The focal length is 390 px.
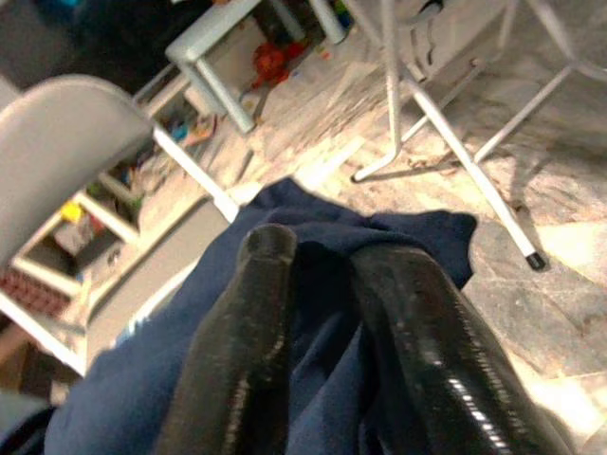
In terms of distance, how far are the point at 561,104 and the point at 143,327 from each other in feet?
3.73

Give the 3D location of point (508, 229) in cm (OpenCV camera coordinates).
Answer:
(41.4, 0.4, 78.5)

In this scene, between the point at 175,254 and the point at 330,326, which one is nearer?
the point at 330,326

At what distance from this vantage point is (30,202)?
697 millimetres

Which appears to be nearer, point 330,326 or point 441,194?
point 330,326

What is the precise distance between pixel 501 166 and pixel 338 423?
39.68 inches

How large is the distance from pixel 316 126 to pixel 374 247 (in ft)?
4.88

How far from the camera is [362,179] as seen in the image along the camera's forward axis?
1.18 meters

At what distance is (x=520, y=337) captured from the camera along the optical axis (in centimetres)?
71.9

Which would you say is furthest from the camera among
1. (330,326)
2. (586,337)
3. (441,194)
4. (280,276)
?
(441,194)

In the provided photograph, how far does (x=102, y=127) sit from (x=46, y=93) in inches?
4.69

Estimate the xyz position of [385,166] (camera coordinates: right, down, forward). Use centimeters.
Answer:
(21.7, -16.9, 105.9)

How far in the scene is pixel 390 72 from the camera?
735 millimetres

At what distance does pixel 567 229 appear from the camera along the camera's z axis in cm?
78.9

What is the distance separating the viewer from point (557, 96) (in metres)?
0.99

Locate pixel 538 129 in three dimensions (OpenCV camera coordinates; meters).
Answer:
(0.581, -0.248, 0.960)

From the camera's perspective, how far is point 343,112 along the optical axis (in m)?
1.47

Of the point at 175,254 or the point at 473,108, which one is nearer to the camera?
the point at 175,254

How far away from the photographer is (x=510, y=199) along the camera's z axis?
889 mm

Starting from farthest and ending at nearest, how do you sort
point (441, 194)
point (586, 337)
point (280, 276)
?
point (441, 194) > point (586, 337) > point (280, 276)

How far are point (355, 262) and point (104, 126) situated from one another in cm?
75.2

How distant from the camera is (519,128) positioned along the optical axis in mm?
993

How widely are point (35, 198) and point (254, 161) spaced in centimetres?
97.8
